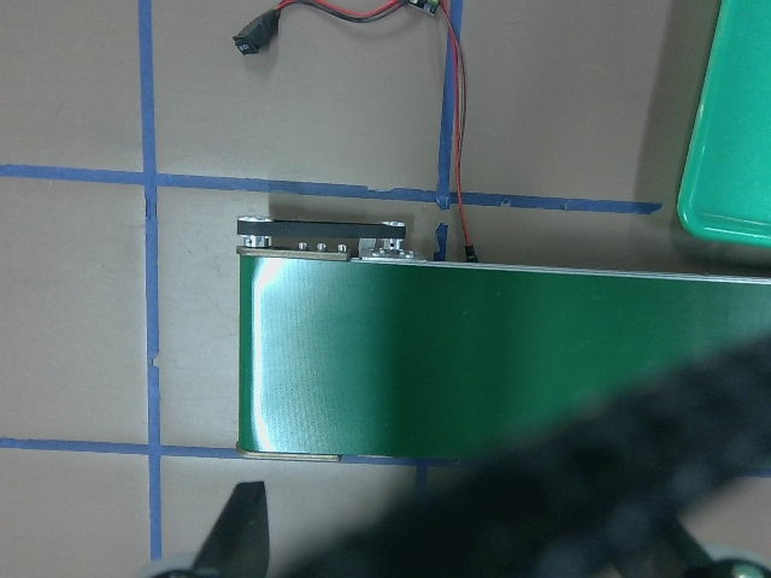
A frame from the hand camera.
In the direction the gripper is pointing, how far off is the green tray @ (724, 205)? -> Around 12.7 inches
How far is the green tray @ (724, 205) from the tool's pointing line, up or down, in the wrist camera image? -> 3.8 inches up
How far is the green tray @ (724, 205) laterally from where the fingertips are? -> 10.7 inches to the right
